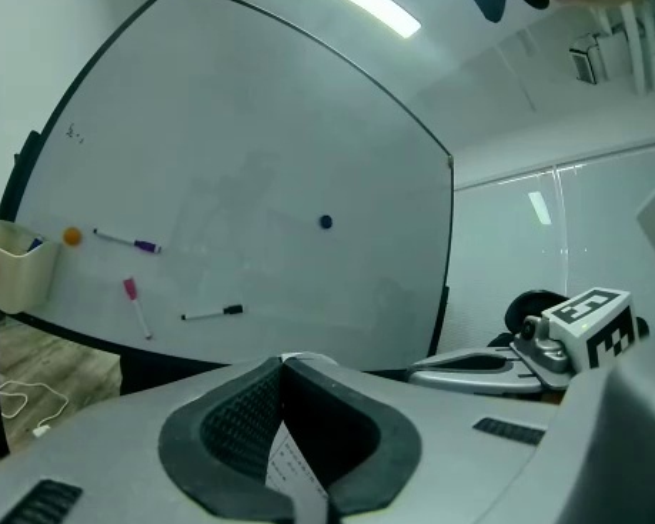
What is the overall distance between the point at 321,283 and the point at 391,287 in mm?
250

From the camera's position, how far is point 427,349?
795mm

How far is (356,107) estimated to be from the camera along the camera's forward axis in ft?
1.825

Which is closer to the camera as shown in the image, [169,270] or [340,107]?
[169,270]

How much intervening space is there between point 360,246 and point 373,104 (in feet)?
1.511

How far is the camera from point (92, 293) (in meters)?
0.226

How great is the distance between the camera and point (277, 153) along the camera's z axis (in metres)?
0.416

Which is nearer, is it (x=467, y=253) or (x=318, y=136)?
(x=318, y=136)

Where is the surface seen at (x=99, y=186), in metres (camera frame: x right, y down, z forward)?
(-0.373, -0.129, 0.224)

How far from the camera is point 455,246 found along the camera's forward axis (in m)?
1.801

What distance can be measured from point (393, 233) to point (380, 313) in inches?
9.13

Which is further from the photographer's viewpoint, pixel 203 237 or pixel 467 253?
pixel 467 253

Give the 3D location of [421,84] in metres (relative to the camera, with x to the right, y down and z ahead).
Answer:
(0.940, -1.590, 1.634)

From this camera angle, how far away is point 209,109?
12.83 inches

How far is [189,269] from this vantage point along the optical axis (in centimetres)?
32.4

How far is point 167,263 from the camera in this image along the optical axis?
0.302 meters

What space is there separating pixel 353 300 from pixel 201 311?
35.6 centimetres

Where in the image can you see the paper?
[301, 476]
